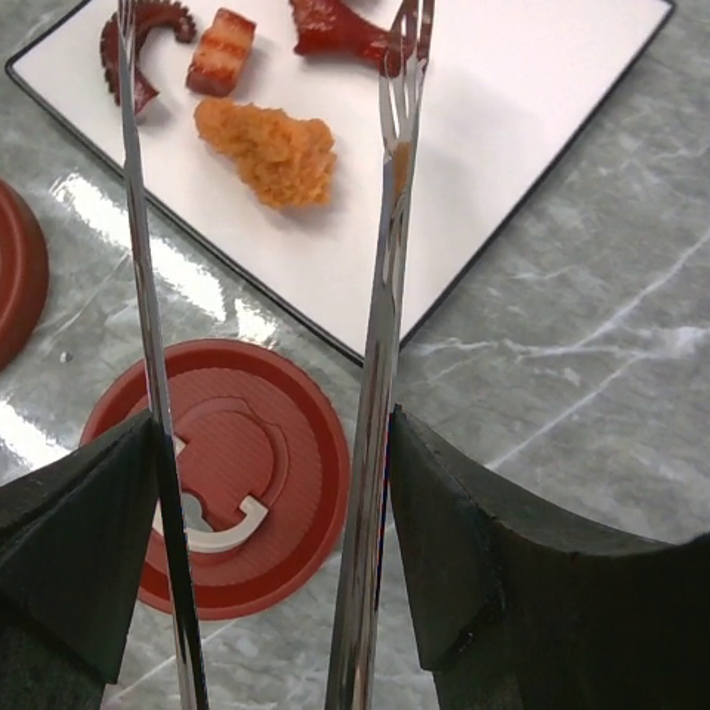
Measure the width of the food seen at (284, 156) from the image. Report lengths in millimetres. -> 33mm
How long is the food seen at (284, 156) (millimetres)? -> 55mm
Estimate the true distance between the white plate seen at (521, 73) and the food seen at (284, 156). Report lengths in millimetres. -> 122mm
